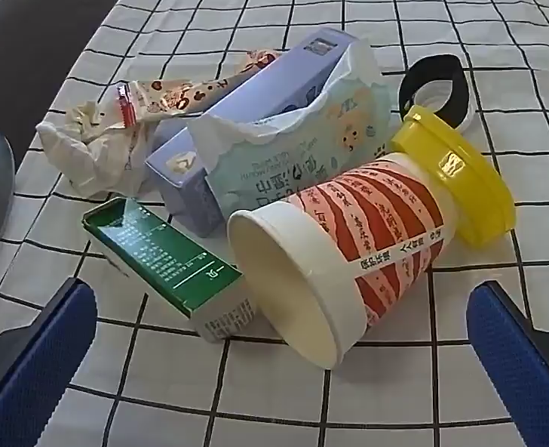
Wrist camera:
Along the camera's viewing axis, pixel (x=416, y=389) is 19 centimeters out.
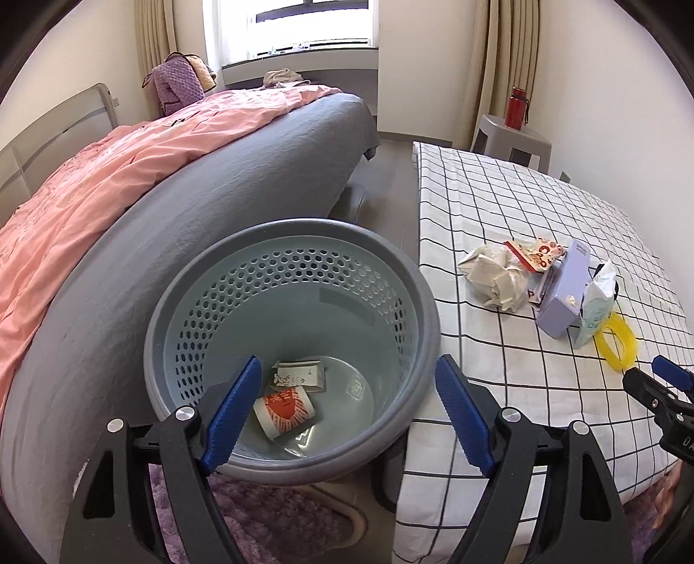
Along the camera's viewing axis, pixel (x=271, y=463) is 13 centimeters out.
